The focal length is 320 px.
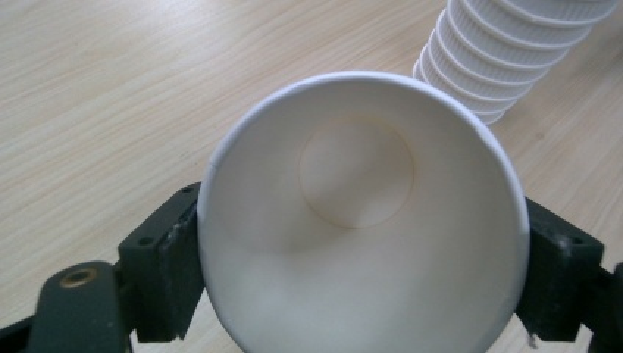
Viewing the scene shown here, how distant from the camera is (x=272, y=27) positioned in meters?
0.267

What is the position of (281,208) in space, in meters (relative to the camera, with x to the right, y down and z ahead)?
(-0.010, 0.011, 0.110)

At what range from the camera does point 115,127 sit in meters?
0.215

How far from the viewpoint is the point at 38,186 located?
19.4cm

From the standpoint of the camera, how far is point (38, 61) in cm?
23.0

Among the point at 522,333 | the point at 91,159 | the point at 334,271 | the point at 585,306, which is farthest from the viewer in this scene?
the point at 91,159

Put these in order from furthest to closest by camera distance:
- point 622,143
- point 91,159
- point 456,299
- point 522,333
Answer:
point 622,143
point 91,159
point 522,333
point 456,299

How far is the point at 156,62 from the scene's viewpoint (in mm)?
240

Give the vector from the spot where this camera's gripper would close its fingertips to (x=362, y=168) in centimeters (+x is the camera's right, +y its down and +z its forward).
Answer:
(0.9, -1.1, 0.4)

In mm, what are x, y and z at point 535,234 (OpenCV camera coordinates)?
(50, 13, 70)

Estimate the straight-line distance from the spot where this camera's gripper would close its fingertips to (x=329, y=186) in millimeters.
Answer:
10

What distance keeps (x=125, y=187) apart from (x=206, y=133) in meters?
0.061

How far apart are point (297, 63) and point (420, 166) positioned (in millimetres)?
176

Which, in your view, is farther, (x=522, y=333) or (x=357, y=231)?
(x=522, y=333)

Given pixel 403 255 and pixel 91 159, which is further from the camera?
pixel 91 159

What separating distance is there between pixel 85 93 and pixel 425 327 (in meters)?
0.255

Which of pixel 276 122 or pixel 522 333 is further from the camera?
pixel 522 333

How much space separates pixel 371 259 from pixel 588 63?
309mm

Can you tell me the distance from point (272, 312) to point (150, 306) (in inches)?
1.35

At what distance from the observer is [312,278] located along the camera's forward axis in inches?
4.03

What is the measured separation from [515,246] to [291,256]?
6.4cm

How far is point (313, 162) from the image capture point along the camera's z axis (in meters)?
0.118

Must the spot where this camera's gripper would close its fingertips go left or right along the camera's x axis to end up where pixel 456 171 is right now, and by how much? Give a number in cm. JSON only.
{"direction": "right", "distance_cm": 3.0}

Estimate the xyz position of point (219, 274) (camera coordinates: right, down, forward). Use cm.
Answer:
(-2.4, 2.5, 8.3)

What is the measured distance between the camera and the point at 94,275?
6.2 cm

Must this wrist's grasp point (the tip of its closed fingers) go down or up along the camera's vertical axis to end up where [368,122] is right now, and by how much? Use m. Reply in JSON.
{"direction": "up", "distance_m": 0.026}

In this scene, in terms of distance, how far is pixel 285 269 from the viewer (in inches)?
3.94
